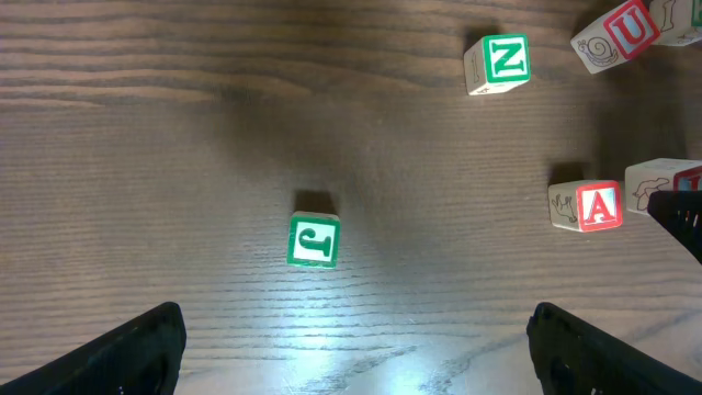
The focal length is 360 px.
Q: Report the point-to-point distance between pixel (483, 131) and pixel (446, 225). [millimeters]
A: about 71mm
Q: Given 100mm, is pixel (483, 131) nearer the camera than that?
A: no
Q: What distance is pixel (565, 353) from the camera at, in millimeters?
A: about 76mm
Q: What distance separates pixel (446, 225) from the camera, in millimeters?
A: about 250mm
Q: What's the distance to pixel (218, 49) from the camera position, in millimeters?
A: about 230mm
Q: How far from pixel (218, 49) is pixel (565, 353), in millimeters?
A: about 242mm
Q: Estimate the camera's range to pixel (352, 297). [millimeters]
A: about 247mm
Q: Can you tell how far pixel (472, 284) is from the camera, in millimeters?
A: about 255mm
